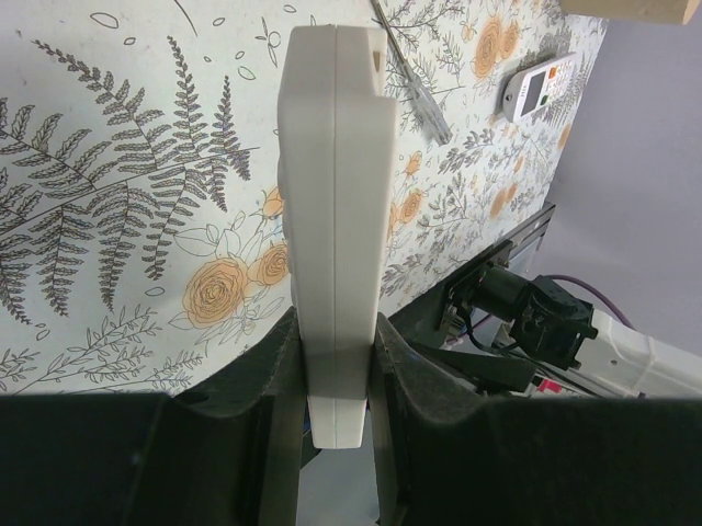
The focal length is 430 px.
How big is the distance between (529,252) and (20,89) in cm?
77.4

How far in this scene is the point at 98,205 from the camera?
161mm

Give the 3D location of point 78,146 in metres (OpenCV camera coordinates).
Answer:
(-0.091, -0.042, 0.147)

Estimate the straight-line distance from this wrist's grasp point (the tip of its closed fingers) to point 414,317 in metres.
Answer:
0.332

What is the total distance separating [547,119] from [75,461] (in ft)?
2.033

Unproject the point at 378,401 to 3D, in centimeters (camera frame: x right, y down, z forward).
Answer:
(0.9, 3.2, 10.3)

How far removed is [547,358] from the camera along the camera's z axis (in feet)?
1.639

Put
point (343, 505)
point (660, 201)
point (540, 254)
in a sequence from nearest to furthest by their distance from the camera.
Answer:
point (343, 505) → point (660, 201) → point (540, 254)

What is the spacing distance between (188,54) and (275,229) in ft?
0.331

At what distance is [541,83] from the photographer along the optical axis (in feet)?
1.346

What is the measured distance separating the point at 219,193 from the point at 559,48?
1.492 ft

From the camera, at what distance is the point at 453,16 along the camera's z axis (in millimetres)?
289

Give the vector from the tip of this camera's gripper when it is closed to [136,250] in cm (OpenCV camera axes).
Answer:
(-8.5, -2.5, 3.1)

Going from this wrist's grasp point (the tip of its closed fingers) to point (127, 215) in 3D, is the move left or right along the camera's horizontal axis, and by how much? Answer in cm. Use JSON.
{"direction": "left", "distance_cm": 8.4}

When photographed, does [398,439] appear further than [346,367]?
No

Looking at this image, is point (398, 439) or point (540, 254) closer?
point (398, 439)

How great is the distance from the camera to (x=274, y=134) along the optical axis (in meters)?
0.212

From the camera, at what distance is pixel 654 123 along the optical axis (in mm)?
623

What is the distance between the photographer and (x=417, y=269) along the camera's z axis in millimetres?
418

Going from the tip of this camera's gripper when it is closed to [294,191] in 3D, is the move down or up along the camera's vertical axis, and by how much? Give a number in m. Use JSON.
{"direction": "up", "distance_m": 0.030}

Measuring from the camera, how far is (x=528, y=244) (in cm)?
73.7

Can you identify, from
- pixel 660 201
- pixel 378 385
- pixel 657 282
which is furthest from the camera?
pixel 657 282

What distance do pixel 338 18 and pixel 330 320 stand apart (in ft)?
0.580

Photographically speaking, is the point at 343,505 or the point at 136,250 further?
the point at 343,505

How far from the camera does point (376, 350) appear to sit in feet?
0.352

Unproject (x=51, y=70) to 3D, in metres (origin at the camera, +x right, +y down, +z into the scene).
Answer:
(-0.091, -0.061, 0.132)
